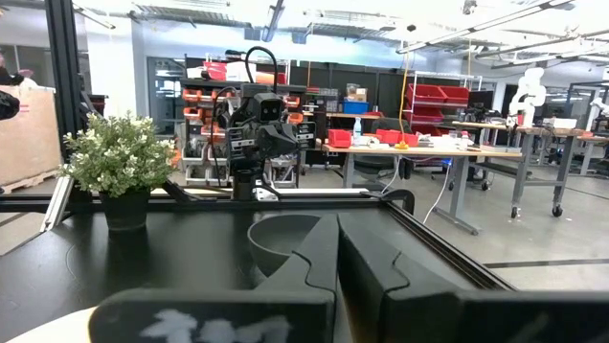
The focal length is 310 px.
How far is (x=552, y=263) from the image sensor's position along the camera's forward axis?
2140mm

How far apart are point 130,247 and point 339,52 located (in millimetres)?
4845

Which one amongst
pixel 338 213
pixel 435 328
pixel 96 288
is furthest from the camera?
pixel 338 213

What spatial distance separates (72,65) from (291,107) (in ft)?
5.32

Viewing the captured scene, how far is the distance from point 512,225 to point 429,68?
10.220ft

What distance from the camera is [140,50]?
463.4 centimetres

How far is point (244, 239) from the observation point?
56.6 centimetres

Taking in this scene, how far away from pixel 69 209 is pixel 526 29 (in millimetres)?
5909

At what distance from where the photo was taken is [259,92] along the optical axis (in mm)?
630

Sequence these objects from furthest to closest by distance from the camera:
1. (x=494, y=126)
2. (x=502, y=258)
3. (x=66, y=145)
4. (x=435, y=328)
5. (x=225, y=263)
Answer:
1. (x=494, y=126)
2. (x=502, y=258)
3. (x=66, y=145)
4. (x=225, y=263)
5. (x=435, y=328)

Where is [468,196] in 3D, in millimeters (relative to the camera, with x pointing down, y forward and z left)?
(297, 3609, -1918)

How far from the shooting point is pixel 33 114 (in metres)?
3.18

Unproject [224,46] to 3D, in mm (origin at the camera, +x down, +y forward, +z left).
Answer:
(-1953, 4846, 1250)

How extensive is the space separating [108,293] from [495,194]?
4.20 metres

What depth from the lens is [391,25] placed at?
4646 mm

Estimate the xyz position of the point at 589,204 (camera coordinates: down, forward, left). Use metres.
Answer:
(0.375, 3.490, -3.233)

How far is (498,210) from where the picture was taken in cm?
317.7

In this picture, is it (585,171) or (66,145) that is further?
(585,171)

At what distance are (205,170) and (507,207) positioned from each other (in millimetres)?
3107

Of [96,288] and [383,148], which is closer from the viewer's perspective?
[96,288]

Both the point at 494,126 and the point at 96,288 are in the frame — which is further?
the point at 494,126

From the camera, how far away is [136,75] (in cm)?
463.4

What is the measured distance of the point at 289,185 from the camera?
7.469 ft
